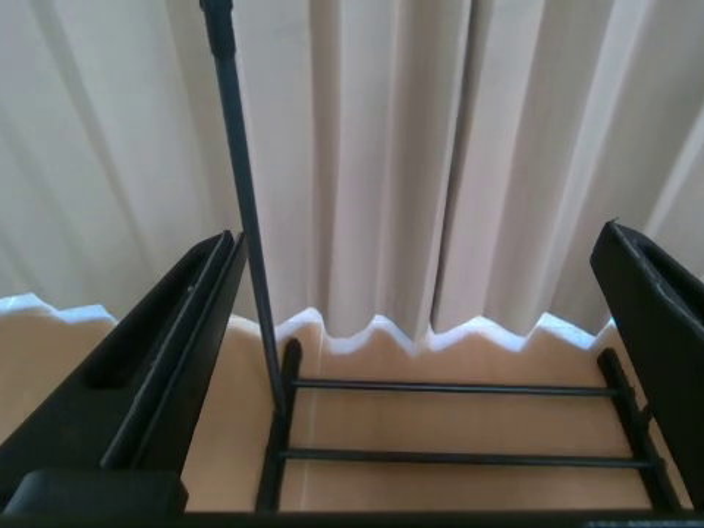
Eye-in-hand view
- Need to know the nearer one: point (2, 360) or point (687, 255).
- Point (687, 255)
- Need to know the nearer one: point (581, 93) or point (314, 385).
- Point (581, 93)
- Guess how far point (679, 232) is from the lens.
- Roughly 994 mm
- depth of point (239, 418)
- Roughly 1051 mm
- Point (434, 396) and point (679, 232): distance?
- Roughly 644 mm
